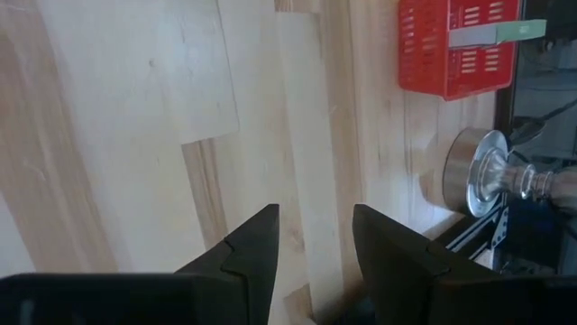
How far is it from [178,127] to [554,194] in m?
0.41

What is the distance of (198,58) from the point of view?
18.8 cm

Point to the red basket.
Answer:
[455, 54]

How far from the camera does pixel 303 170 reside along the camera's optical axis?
0.25 m

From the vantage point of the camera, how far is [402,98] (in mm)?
320

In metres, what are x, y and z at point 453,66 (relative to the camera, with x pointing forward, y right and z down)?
(0.360, 0.205, -0.121)

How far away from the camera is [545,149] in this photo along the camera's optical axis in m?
3.01

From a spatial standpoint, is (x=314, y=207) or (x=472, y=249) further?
(x=472, y=249)

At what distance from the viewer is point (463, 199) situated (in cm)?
39.6

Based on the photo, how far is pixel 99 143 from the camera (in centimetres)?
16.4

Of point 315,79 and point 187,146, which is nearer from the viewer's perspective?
point 187,146

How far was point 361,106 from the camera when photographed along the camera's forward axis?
11.20 inches

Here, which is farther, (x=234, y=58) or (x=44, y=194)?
(x=234, y=58)

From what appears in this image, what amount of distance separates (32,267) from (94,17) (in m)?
0.14

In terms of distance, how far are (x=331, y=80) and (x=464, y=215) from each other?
34.8 centimetres

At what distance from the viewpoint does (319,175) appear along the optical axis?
10.50 inches

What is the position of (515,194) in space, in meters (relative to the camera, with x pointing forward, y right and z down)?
(0.377, 0.294, 0.039)

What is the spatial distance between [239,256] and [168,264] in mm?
158
